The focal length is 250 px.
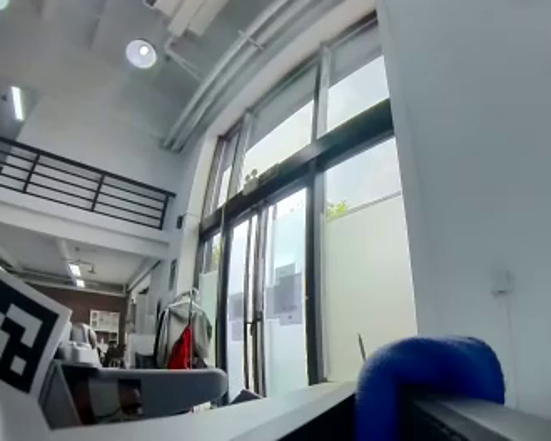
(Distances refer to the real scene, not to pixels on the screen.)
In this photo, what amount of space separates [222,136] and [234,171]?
1486 mm

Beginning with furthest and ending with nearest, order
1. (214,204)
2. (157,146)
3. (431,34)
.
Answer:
(157,146) > (214,204) > (431,34)

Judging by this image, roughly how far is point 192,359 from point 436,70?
3.34 m

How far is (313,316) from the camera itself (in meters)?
1.72

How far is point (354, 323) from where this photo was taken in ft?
4.86

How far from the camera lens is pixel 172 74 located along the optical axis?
15.244 feet

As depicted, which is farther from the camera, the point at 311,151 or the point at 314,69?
the point at 314,69

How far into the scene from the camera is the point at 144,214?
4893mm

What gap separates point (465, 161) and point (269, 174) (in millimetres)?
1999

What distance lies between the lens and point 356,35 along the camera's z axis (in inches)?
104.40

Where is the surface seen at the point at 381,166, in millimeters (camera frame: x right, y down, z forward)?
(711, -401, 1668)

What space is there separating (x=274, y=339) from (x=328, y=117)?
2.12 meters

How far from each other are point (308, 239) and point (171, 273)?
2.94 metres

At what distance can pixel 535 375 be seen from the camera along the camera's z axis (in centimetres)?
42.9

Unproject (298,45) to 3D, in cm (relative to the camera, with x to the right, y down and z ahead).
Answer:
(13.2, -219.3, 302.9)

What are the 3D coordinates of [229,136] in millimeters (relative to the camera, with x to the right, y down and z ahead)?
(-841, -1466, 4689)

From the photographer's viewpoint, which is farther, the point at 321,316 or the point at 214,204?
the point at 214,204

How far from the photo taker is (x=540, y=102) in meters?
0.65

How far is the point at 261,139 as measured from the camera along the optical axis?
3.65 m

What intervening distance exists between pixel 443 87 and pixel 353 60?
5.820 feet

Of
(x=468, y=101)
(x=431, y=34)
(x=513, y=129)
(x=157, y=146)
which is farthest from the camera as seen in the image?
(x=157, y=146)

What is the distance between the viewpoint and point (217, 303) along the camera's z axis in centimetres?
300.6

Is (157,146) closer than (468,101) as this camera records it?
No
